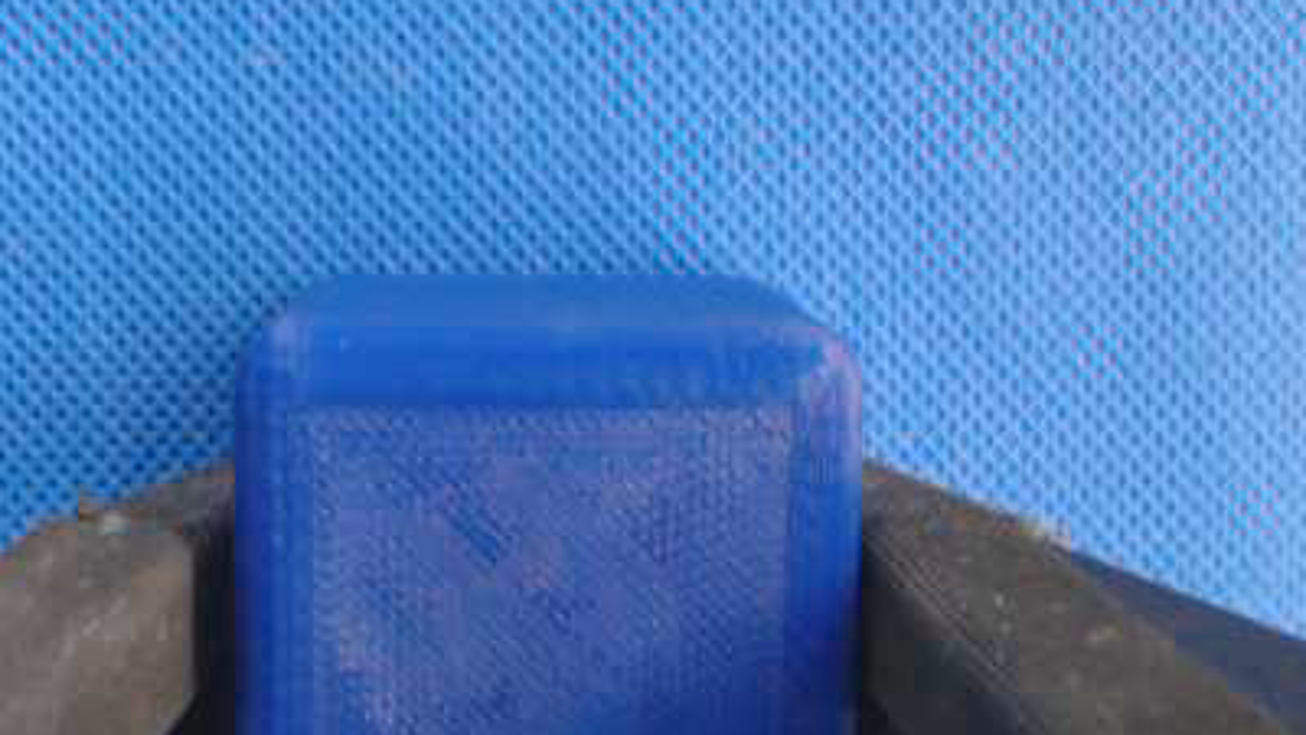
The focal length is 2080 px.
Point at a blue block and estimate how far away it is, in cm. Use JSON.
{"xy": [553, 511], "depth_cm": 12.6}
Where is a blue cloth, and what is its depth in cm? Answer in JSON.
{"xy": [1095, 21], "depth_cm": 16.7}
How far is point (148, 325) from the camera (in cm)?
17.0
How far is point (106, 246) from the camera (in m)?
0.168
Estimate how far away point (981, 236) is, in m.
0.170
